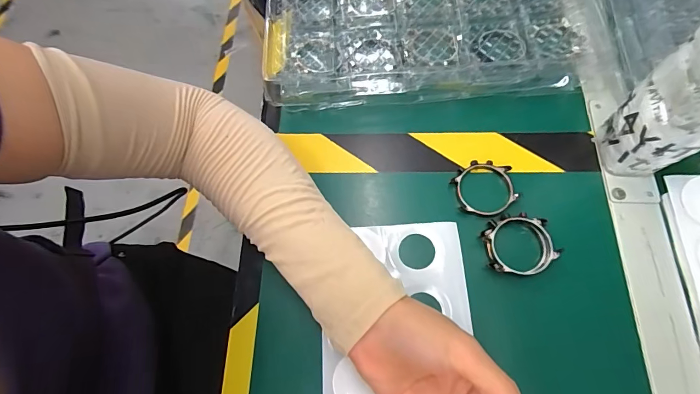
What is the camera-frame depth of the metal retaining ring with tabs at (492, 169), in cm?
31.5
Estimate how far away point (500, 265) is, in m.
0.28
